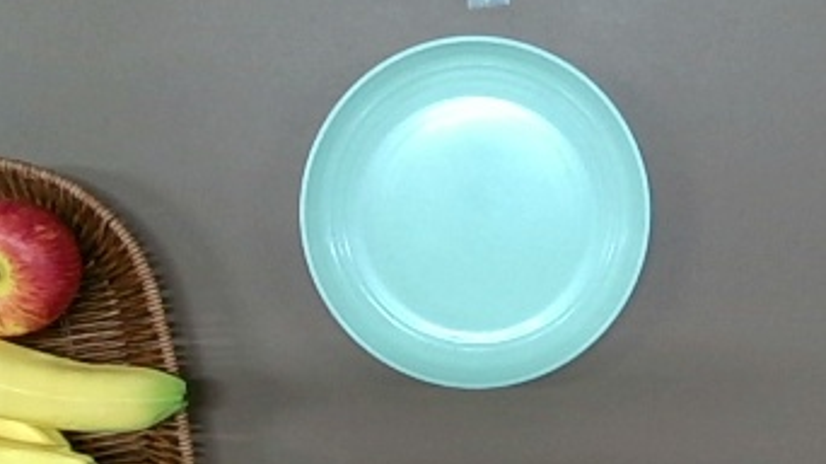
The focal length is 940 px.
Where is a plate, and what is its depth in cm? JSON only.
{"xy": [474, 189], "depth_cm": 54.3}
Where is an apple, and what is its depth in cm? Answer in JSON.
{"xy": [3, 257], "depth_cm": 49.5}
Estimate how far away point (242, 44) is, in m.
0.54
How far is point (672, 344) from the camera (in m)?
0.56
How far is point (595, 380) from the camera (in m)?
0.57
